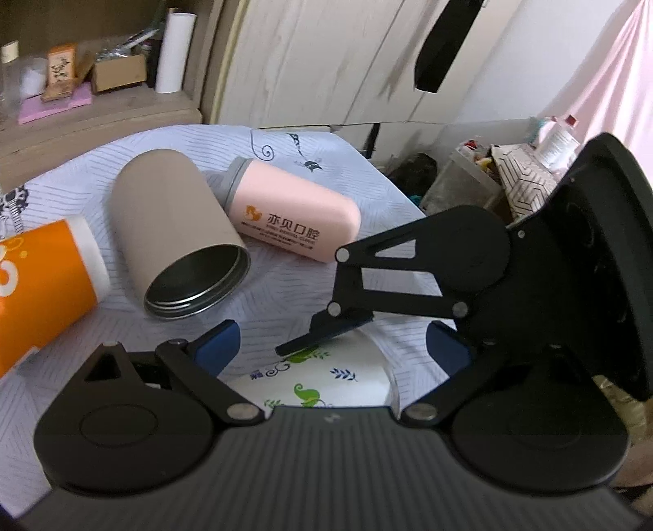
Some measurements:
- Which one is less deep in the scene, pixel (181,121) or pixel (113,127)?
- That would be pixel (113,127).
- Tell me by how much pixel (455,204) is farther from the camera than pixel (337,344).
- Looks like 35.1 inches.
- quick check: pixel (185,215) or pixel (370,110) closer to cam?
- Pixel (185,215) is closest.
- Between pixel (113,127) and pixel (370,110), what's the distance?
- roughly 27.5 inches
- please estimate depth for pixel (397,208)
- Looks like 15.0 inches.
